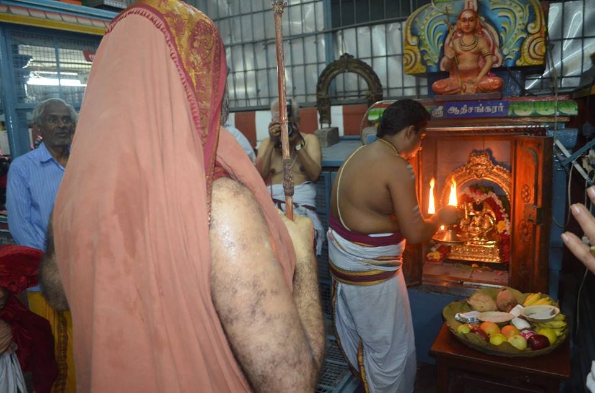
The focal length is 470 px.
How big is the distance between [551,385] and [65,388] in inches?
127

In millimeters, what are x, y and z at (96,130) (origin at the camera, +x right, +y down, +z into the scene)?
(-470, -155, 1098)

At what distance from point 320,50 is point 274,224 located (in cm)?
882

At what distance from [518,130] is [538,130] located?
0.19 meters

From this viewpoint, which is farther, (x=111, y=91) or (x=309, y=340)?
(x=309, y=340)

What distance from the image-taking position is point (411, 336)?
3525 millimetres

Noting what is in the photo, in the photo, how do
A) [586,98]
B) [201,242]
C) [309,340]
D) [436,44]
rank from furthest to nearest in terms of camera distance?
[586,98] > [436,44] > [309,340] > [201,242]

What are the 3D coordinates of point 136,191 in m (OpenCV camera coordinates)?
(-0.37, -0.01, 1.08)

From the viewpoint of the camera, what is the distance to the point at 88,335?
3.73 ft

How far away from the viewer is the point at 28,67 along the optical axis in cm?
574

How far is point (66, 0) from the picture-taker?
713 centimetres

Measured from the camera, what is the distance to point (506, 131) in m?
3.80

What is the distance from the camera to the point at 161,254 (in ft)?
3.53

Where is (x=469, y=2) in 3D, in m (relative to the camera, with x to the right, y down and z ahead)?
(1.45, -1.64, 3.97)

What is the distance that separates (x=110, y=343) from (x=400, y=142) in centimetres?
267

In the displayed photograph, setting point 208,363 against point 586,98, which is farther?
point 586,98

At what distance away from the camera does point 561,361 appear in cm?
295

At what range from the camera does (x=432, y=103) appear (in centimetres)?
397

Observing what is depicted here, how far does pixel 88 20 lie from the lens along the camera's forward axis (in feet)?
20.8

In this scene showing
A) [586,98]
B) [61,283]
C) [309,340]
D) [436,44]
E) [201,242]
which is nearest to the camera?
[201,242]

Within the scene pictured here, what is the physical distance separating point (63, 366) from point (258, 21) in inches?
347

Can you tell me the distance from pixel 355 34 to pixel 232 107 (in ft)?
11.3
